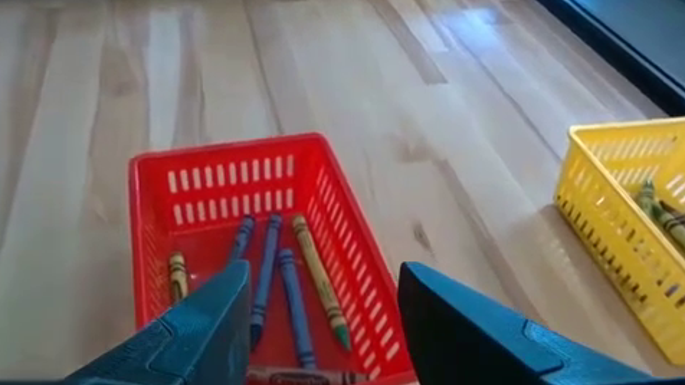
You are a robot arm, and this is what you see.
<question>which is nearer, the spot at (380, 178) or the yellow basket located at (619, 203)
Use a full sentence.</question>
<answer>Looking at the spot at (380, 178) and the yellow basket located at (619, 203), what sits nearer the lens is the yellow basket located at (619, 203).</answer>
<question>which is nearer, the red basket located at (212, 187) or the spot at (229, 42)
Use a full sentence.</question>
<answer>Looking at the red basket located at (212, 187) and the spot at (229, 42), what sits nearer the lens is the red basket located at (212, 187).</answer>
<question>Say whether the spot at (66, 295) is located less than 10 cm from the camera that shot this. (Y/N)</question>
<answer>N.</answer>
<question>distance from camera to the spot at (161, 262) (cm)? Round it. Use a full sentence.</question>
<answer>The z-distance from the camera to the spot at (161, 262) is 25 cm.</answer>
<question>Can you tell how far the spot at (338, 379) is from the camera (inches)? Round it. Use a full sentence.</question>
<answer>In camera coordinates, the spot at (338, 379) has a depth of 8 in.</answer>
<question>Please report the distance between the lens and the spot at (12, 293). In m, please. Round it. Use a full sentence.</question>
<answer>Relative to the camera, the spot at (12, 293) sits at a depth of 0.24 m.</answer>
